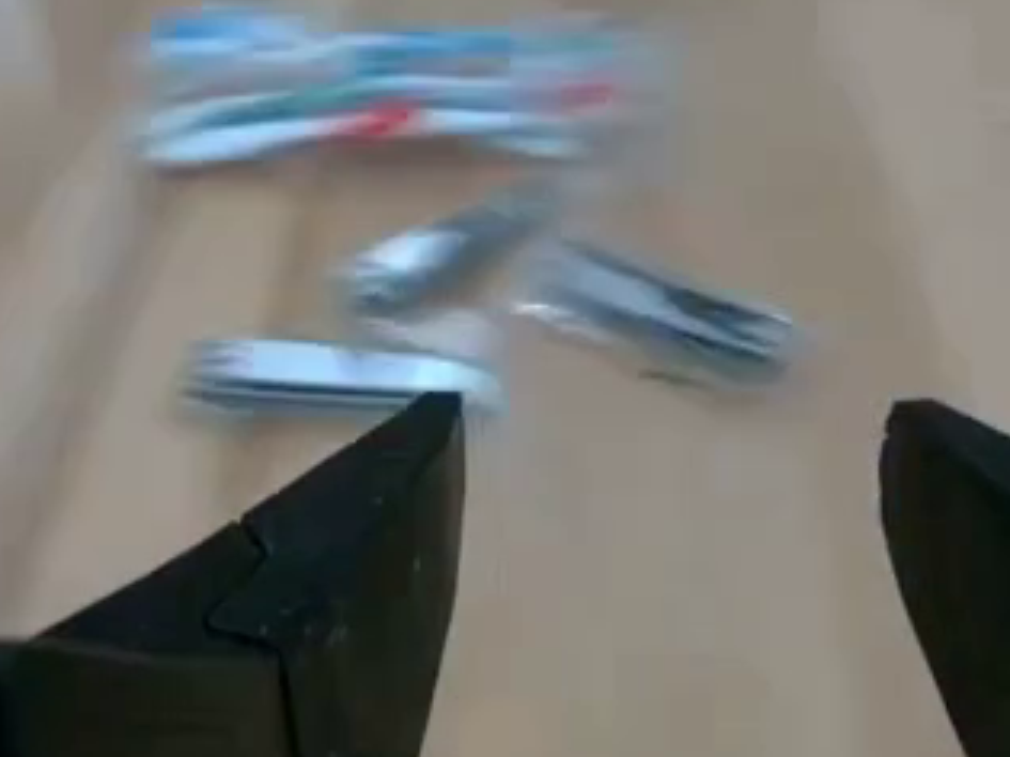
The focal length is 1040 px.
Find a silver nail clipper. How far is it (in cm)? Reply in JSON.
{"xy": [251, 373], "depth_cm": 27.1}
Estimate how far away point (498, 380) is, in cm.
28.1
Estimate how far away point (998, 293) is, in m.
0.305
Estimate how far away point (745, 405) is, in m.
0.275
